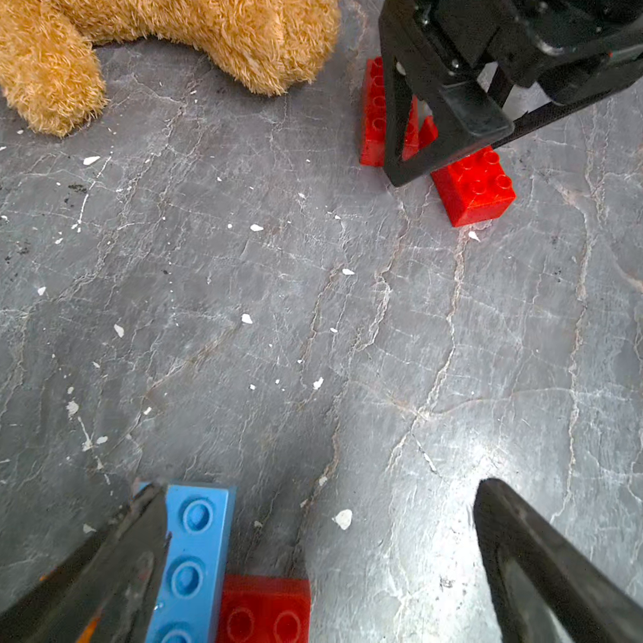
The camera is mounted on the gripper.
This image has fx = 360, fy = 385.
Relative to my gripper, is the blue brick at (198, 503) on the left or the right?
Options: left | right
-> left
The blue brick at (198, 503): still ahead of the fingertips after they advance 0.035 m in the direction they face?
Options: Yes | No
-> No
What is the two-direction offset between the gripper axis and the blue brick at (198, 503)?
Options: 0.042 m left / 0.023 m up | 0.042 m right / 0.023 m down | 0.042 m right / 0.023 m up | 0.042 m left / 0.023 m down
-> 0.042 m left / 0.023 m down
